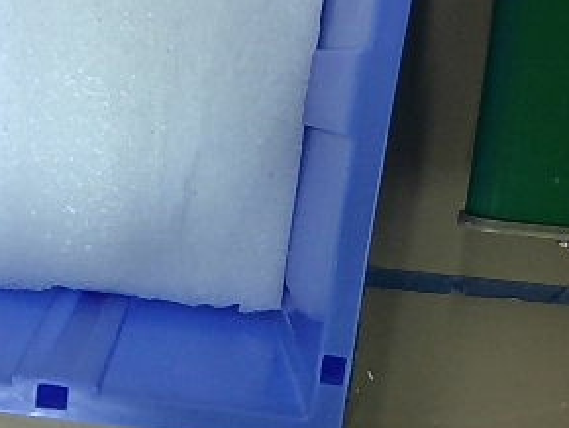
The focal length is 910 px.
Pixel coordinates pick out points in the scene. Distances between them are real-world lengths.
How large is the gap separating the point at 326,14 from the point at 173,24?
0.07 metres

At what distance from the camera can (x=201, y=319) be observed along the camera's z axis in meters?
0.41

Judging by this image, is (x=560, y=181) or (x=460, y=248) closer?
(x=560, y=181)

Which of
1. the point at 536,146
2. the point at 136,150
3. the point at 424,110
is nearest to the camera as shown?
the point at 536,146

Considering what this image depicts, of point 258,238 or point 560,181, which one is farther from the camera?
point 258,238

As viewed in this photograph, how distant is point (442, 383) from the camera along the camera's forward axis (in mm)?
467

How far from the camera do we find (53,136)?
398mm

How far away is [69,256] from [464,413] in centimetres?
21.6

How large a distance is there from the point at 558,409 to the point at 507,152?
0.17 m

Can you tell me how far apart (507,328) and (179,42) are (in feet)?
0.71

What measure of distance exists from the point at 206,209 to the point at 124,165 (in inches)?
1.64

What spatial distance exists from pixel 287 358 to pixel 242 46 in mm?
137

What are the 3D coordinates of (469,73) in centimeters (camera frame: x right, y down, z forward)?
(8.8, -6.7, 44.5)

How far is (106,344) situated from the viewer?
355 mm

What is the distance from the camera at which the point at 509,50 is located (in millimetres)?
375

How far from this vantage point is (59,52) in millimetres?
393

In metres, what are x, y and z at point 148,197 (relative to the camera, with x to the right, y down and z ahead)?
(-0.061, -0.008, 0.406)

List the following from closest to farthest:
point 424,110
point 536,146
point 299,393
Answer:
point 299,393
point 536,146
point 424,110

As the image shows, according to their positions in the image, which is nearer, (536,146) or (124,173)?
(536,146)

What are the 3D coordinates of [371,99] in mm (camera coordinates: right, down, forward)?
(28, -37, 301)

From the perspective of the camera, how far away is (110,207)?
40.5 cm

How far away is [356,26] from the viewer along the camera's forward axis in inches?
12.75

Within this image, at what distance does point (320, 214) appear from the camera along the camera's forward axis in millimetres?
349
